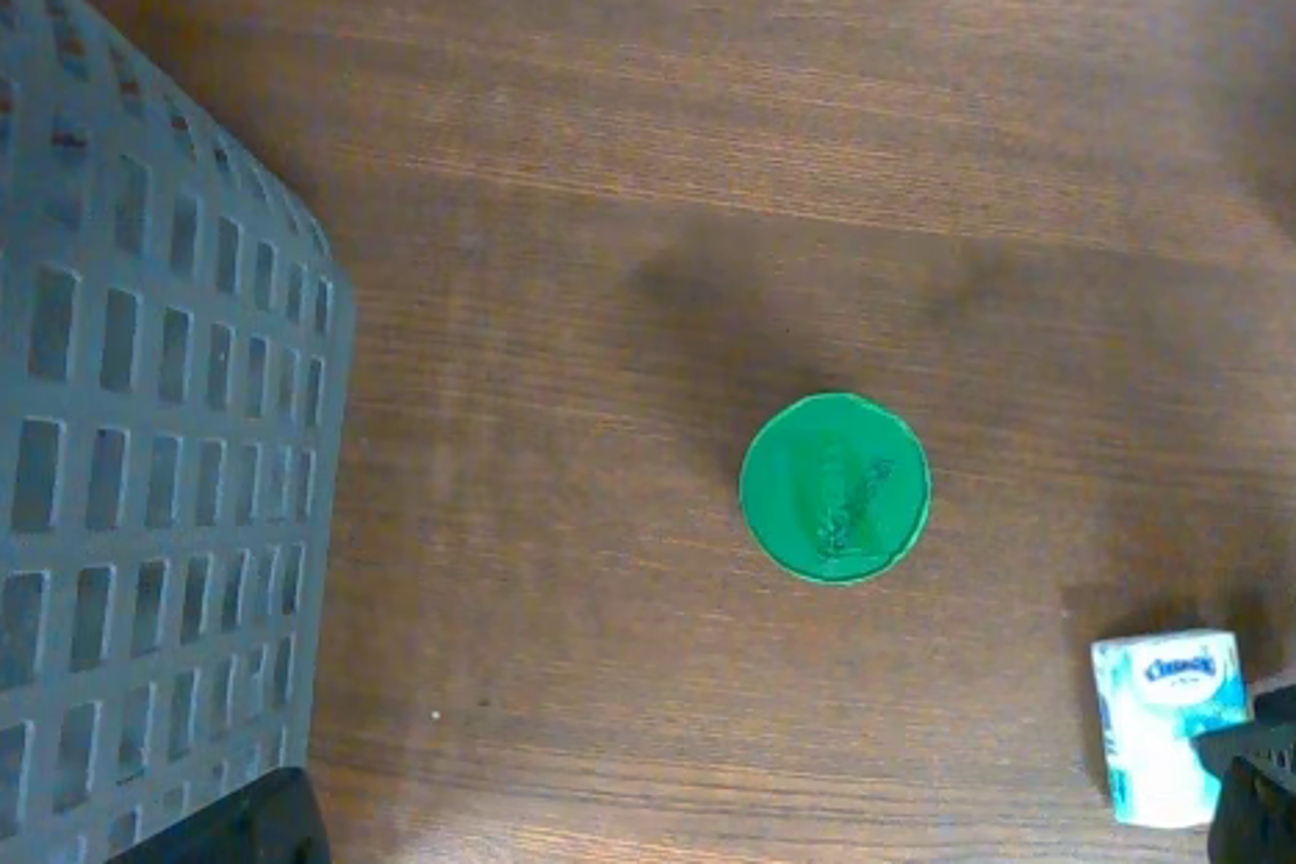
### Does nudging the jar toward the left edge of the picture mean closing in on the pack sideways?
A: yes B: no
B

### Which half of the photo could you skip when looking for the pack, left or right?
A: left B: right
A

